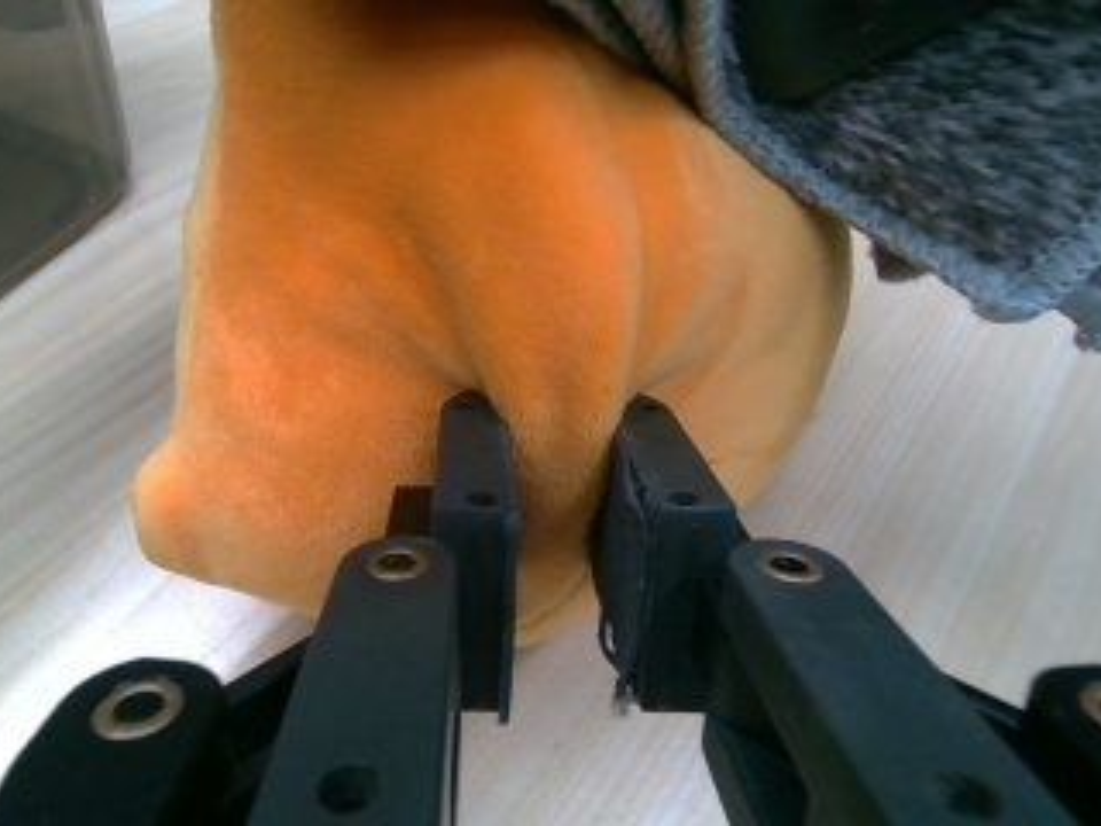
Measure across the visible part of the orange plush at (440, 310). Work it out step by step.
True size ≈ 10.5 cm
Edges: (188, 269), (823, 373)
Size in the image = √((823 − 188)² + (373 − 269)²) = 643 px
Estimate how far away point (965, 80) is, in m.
0.091
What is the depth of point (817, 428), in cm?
21.2
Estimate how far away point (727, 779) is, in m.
0.073
